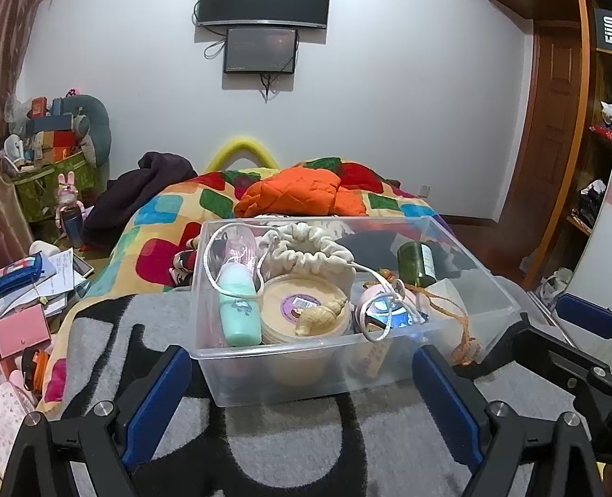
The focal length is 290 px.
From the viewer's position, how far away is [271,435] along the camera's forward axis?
16.8 cm

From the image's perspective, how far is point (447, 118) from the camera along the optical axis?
1745 millimetres

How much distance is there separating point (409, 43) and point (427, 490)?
207.6 cm

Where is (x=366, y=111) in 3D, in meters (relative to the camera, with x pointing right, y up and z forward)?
(0.383, 0.877, 1.669)

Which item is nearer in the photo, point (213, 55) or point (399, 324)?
point (399, 324)

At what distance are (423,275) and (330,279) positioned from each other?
12.1cm

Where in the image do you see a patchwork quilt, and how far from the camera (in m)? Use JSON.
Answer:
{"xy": [152, 219], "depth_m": 0.692}

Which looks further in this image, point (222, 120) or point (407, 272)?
point (222, 120)

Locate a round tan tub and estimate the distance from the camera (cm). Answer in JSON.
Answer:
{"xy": [307, 308], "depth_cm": 17.6}

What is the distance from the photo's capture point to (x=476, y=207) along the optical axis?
220.0 centimetres

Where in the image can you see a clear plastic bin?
(481,278)

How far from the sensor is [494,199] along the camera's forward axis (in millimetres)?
2179

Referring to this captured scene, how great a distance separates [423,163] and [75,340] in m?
2.145

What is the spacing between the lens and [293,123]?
164.7 centimetres

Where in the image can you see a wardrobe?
(598, 153)

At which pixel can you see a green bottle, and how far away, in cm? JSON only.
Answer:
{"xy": [417, 259], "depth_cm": 28.9}

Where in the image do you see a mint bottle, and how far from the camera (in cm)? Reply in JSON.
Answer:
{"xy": [239, 311], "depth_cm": 15.8}

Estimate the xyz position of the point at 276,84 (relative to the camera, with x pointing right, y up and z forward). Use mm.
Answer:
(-168, 968, 1502)

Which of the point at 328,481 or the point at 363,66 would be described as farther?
the point at 363,66

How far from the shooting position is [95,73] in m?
1.175

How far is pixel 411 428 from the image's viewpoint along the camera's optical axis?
0.577ft

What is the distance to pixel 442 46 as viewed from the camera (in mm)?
1451

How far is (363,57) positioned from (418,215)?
49.92 inches
